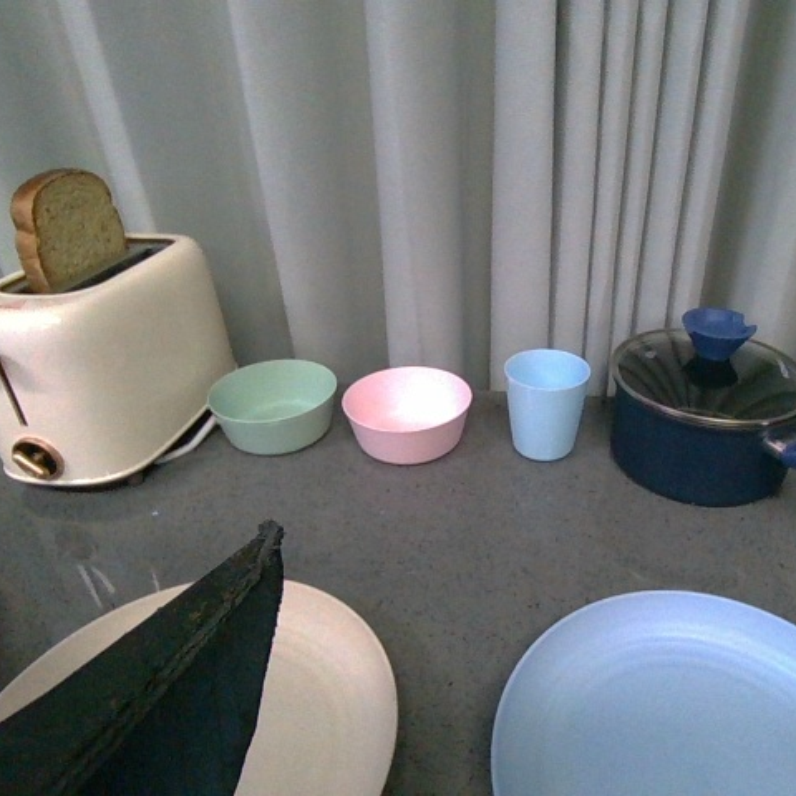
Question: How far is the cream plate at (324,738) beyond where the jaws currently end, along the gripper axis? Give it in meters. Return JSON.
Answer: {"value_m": 0.140}

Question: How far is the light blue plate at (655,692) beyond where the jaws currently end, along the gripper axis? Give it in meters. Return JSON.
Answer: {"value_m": 0.176}

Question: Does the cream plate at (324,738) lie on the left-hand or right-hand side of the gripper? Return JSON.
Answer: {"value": "left"}

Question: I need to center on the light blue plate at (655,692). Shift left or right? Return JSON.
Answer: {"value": "right"}

